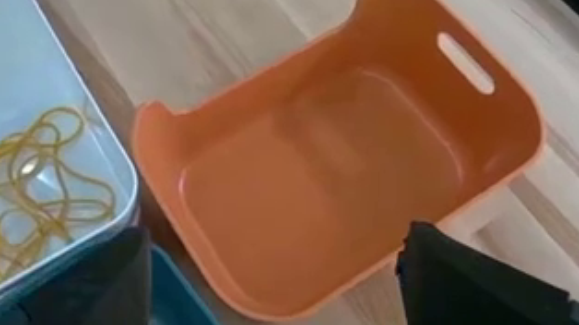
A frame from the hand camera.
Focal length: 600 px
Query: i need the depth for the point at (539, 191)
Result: 16.2 inches.
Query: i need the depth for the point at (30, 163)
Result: 15.3 inches.
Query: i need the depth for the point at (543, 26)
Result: 18.3 inches.
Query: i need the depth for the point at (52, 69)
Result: 15.9 inches.
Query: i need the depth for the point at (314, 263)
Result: 14.9 inches.
